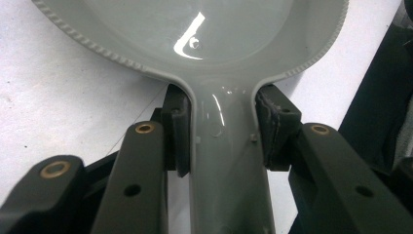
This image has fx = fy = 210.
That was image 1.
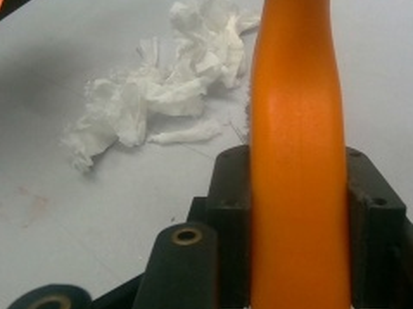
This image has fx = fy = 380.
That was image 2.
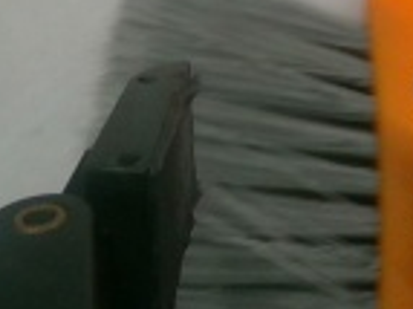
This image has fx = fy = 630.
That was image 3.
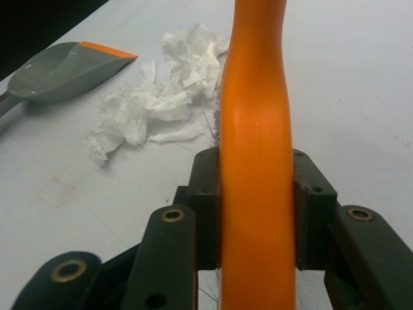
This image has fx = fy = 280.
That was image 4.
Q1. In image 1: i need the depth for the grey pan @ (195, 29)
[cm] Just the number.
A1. 11.5

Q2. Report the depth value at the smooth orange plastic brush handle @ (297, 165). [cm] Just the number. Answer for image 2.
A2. 8.3

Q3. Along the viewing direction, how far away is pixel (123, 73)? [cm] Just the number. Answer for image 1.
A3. 11.0

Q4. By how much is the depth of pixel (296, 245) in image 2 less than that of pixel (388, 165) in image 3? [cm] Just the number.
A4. 4.0

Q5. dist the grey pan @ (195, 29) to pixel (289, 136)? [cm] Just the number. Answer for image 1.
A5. 7.6

